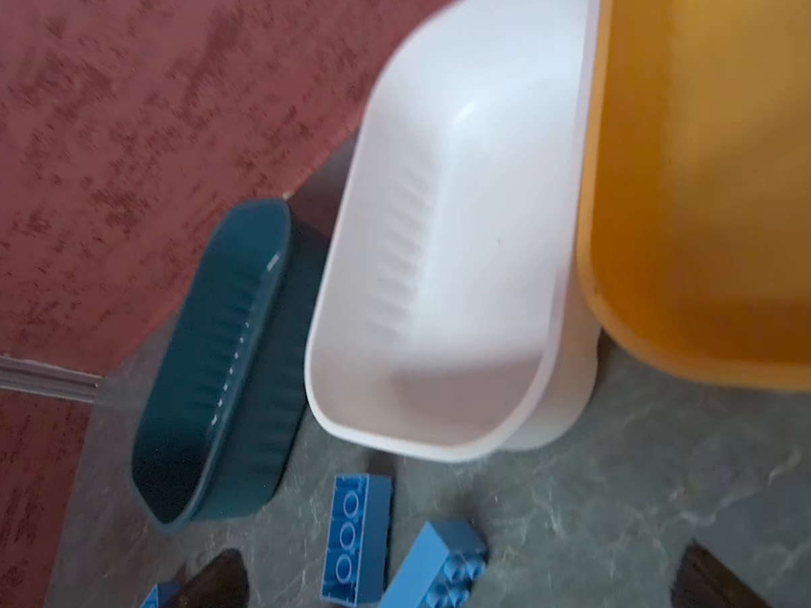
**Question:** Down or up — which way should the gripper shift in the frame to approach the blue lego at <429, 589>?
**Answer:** down

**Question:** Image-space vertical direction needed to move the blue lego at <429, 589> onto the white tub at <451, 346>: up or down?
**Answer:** up

